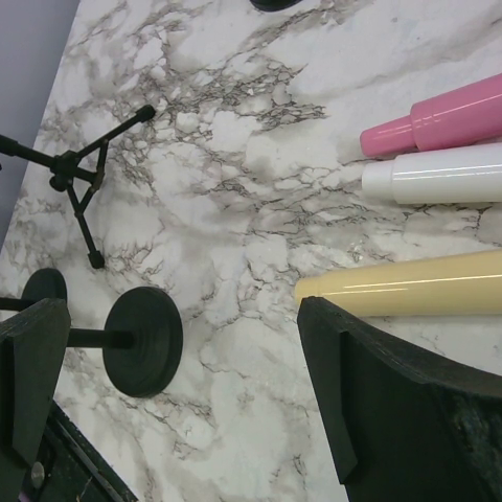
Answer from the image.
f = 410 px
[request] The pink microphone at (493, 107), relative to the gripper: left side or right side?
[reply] right
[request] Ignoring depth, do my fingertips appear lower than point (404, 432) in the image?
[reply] no
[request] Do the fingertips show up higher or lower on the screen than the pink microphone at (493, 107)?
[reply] lower
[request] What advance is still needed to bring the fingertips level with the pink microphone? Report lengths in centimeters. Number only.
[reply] 12.2
